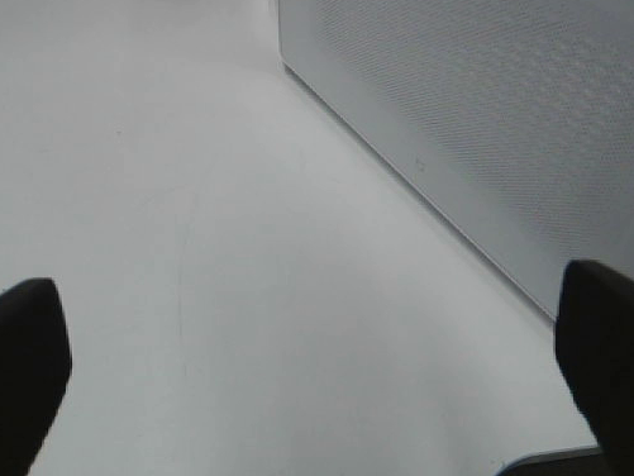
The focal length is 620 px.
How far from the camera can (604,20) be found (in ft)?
0.852

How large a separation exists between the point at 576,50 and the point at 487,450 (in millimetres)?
214

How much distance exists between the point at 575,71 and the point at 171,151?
11.98 inches

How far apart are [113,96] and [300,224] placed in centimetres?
20.8

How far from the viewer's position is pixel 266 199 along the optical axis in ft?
1.485

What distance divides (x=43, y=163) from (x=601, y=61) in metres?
0.390

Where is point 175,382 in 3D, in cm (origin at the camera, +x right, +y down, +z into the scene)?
(-8.3, 8.4, 37.4)

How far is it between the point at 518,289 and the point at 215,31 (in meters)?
0.355

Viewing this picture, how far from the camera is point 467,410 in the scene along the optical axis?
36.4cm

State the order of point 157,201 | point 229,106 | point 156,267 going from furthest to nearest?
1. point 229,106
2. point 157,201
3. point 156,267

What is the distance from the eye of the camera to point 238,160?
475 millimetres

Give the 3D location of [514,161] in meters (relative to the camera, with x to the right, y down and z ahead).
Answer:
(0.110, -0.043, 0.349)

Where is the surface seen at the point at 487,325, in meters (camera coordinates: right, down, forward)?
(0.106, 0.054, 0.395)

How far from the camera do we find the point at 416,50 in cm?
37.3

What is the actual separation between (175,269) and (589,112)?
268 millimetres

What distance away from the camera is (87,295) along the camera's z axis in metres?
0.408

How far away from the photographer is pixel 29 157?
477mm

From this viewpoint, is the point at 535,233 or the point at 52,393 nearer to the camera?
the point at 52,393

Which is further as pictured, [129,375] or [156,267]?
[156,267]

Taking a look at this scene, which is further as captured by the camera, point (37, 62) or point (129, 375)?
point (37, 62)

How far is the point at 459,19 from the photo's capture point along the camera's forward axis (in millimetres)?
329

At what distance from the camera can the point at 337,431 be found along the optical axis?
1.173ft

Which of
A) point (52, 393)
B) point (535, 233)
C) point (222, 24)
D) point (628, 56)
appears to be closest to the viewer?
point (52, 393)
